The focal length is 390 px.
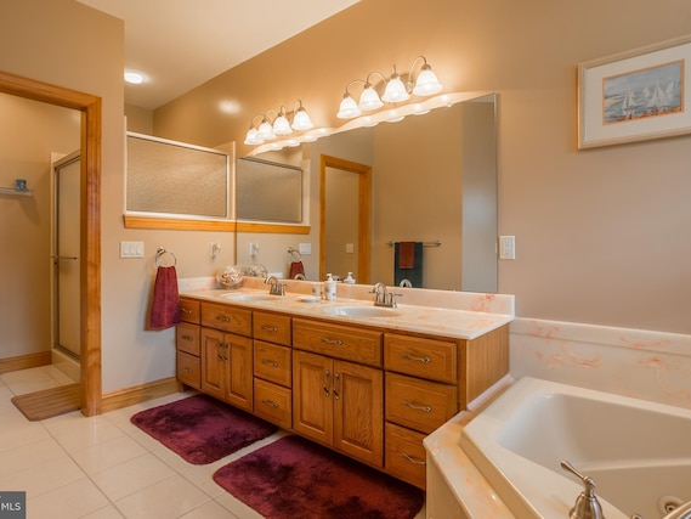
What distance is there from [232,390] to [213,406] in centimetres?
34

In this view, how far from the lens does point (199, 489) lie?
1.75 metres

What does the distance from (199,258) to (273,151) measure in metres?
1.01

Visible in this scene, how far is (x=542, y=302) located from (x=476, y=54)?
4.12 feet

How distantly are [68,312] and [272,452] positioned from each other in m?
2.45

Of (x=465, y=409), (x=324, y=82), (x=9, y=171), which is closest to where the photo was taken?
(x=465, y=409)

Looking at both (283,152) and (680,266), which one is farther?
(283,152)

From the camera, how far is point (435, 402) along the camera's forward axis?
1581mm

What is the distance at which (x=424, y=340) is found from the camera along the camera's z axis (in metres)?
1.62

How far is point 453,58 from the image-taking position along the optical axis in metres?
2.08

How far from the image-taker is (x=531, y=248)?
1.86 m

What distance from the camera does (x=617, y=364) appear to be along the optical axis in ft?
5.40

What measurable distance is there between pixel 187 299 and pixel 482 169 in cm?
211

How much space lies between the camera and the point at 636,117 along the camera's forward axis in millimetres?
1596

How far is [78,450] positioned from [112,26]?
260cm

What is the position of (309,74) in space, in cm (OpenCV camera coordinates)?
(-26, -130, 277)

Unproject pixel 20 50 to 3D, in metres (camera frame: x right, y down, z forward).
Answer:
(-1.86, -1.20, 2.19)

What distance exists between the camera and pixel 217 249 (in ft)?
10.3

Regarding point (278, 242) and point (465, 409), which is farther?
point (278, 242)

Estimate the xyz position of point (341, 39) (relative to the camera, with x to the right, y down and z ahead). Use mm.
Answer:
(-27, -1435, 2577)

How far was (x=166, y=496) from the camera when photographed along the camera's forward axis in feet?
5.56

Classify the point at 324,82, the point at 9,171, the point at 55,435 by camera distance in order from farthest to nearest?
the point at 9,171 > the point at 324,82 > the point at 55,435

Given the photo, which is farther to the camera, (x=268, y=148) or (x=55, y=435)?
(x=268, y=148)
